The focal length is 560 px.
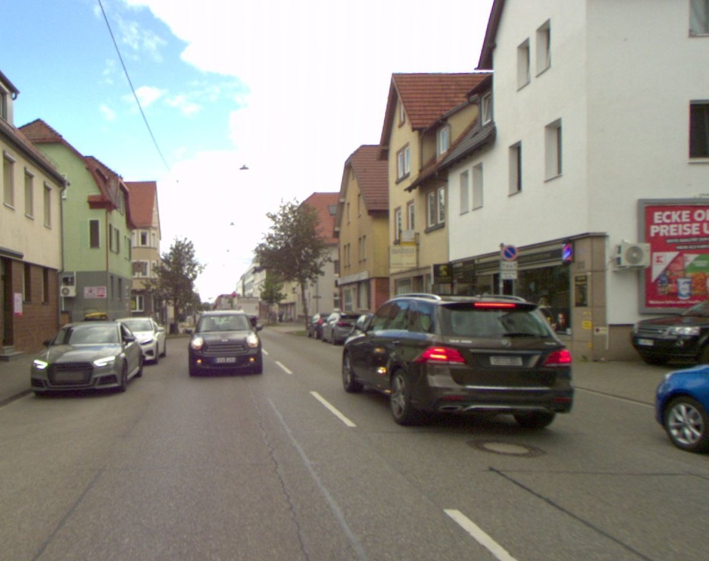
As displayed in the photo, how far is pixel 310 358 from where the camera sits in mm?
17791

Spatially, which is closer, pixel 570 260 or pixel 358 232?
pixel 570 260

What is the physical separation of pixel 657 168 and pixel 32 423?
615 inches

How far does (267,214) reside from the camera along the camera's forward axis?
37.5 metres

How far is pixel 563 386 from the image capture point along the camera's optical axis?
6.21 meters

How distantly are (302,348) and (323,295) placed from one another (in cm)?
3351

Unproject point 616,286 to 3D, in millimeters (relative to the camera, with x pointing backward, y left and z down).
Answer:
(-15935, -6101, 222)

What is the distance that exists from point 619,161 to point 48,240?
17.6 meters

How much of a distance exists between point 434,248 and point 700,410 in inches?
767

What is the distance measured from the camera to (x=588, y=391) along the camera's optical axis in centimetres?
620

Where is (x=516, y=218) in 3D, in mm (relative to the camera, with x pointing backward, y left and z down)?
(-19277, -4626, -1861)

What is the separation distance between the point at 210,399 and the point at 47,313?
1257 cm

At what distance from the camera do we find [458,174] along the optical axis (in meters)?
23.5

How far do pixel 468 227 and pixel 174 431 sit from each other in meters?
16.9

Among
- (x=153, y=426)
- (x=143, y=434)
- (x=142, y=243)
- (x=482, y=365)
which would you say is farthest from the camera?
(x=142, y=243)

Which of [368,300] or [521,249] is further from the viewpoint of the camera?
[368,300]

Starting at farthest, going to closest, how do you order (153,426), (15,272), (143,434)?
(15,272)
(153,426)
(143,434)

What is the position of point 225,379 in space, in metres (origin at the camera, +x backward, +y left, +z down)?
(-12.35, 3.01, 2.25)

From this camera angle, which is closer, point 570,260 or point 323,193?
point 570,260

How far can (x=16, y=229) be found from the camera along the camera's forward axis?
50.7 feet

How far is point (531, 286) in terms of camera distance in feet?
64.5

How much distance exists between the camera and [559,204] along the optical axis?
1712 cm

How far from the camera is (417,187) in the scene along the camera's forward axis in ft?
88.8
